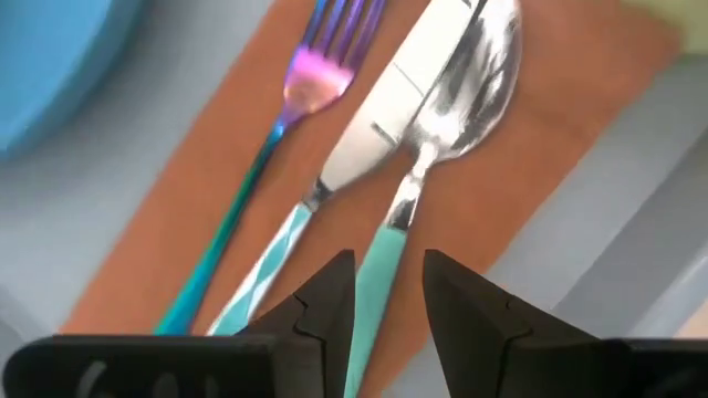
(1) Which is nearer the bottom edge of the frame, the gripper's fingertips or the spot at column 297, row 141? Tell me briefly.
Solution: The gripper's fingertips are closer to the bottom edge than the spot at column 297, row 141.
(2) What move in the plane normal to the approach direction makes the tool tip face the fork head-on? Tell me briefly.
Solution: 21 mm left and 57 mm up, roughly.
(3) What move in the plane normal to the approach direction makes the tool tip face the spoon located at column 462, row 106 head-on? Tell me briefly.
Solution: 27 mm right and 43 mm up, roughly.
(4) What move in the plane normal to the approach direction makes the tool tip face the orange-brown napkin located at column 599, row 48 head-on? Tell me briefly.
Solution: 68 mm right and 62 mm up, roughly.
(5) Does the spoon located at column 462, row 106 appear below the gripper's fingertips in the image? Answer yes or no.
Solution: No.
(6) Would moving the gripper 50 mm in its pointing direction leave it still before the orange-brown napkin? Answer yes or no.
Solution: no
